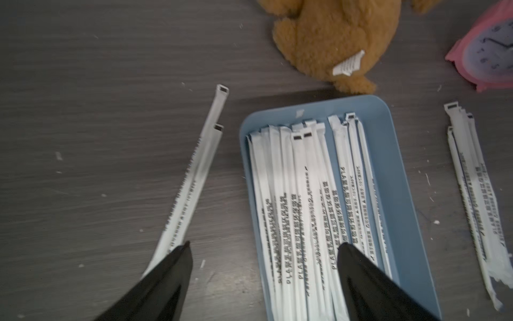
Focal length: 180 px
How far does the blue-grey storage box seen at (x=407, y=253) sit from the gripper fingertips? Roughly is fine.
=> approximately 217mm
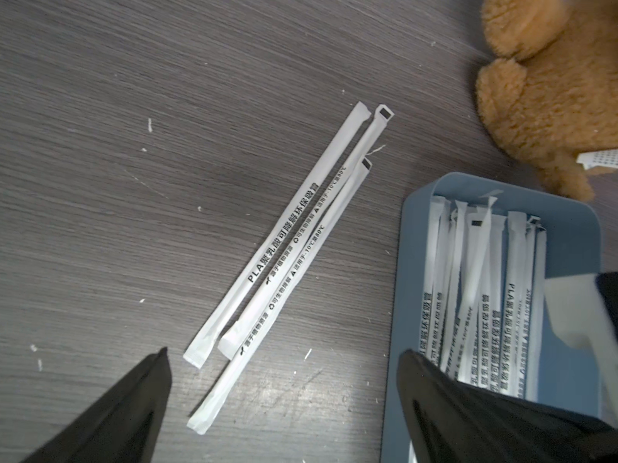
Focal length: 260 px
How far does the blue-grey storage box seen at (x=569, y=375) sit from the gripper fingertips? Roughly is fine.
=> approximately 308mm
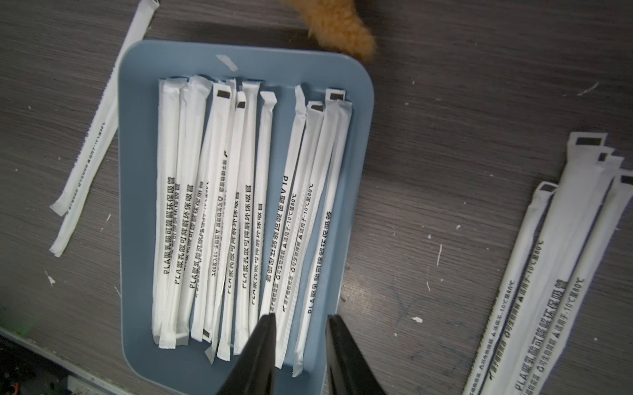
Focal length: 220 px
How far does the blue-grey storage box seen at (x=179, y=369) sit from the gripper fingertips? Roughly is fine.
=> approximately 196mm
